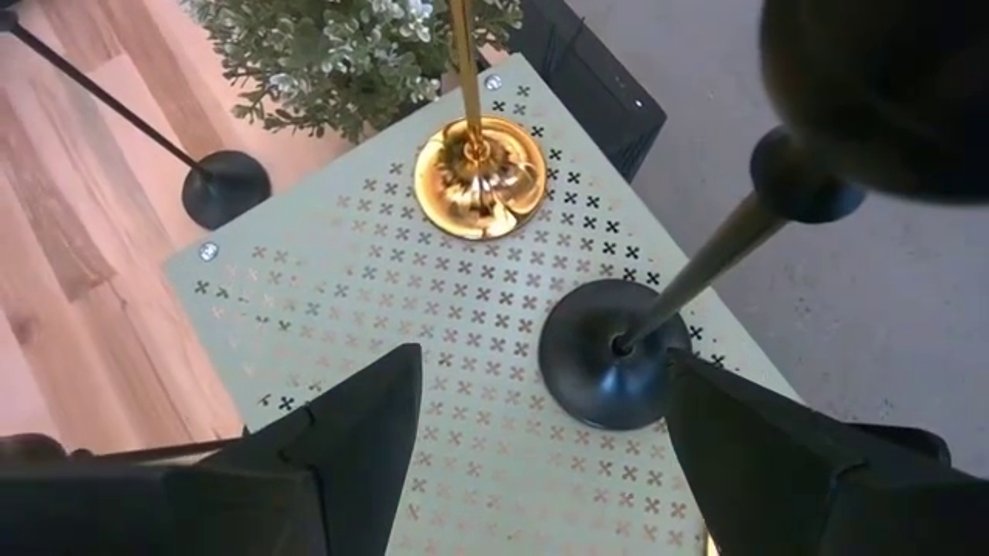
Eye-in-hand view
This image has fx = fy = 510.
alignment offset from the gripper axis to the tall gold holder at column 482, row 162 ... Left: 16 millimetres and up: 25 millimetres
the black holder at column 227, row 184 L-R distance from jaws ... Left: 216 millimetres
fingertip approach distance the black holder at column 227, row 184 ... 289 millimetres
